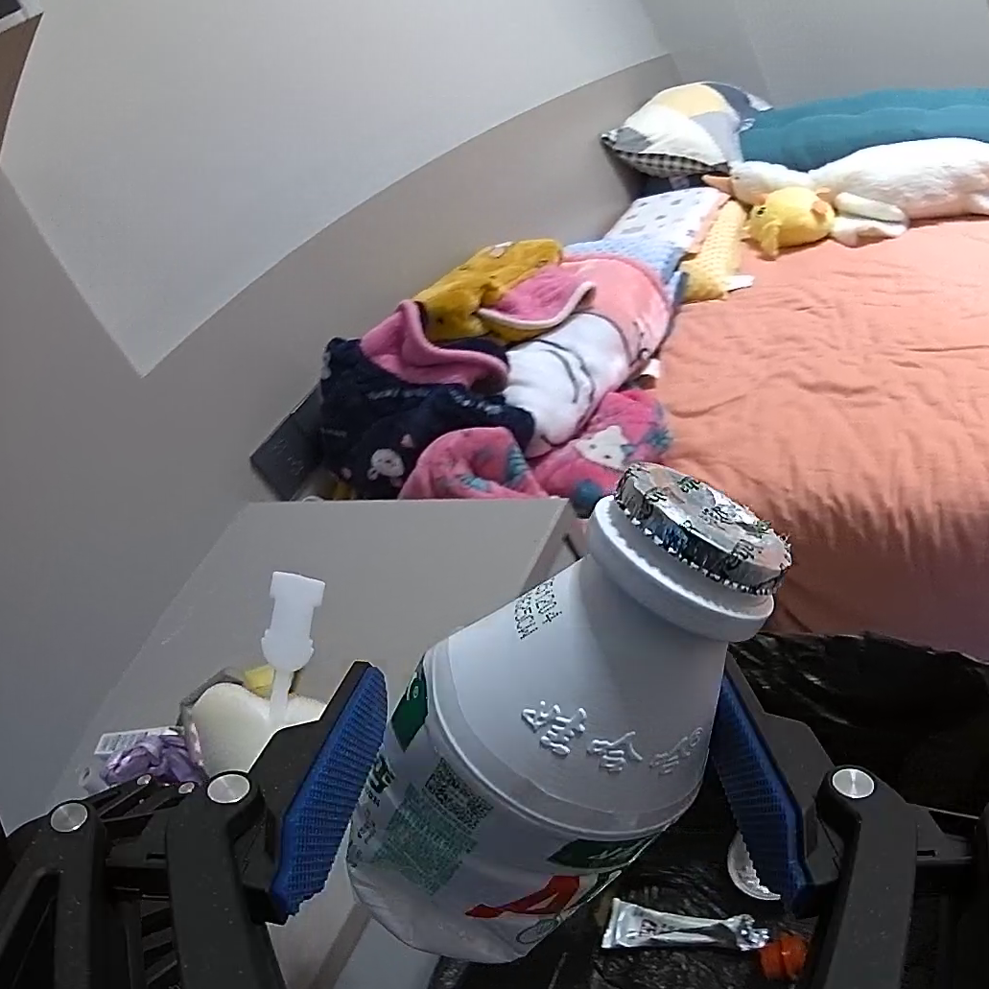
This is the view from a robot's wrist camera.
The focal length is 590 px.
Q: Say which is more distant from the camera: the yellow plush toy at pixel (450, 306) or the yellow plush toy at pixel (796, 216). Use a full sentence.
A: Of the yellow plush toy at pixel (450, 306) and the yellow plush toy at pixel (796, 216), the more remote from the camera is the yellow plush toy at pixel (796, 216).
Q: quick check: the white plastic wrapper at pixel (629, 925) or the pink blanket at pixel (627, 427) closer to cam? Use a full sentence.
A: Depth-wise, of the white plastic wrapper at pixel (629, 925) and the pink blanket at pixel (627, 427), the nearer is the white plastic wrapper.
